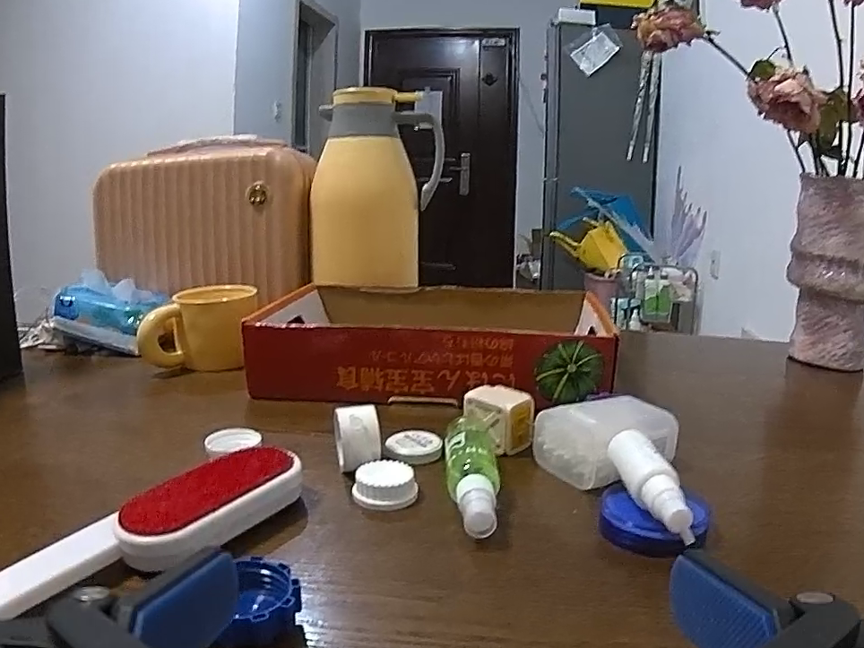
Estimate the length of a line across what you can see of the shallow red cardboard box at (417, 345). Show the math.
Physical span ≈ 32.3 cm
Opposite edges: (244, 342), (615, 349)
Apparent span = √((615 − 244)² + (349 − 342)²) = 371 px
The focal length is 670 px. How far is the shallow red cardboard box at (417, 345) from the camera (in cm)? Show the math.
Depth = focal length × physical span ÷ apparent span = 670 × 32.3 ÷ 371 = 58.3 cm
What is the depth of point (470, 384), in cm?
56.8
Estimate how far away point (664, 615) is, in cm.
30.3
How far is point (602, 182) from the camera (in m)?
3.153
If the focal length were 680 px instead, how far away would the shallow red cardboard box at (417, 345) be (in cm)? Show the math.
Depth = focal length × physical span ÷ apparent span = 680 × 32.3 ÷ 371 = 59.2 cm
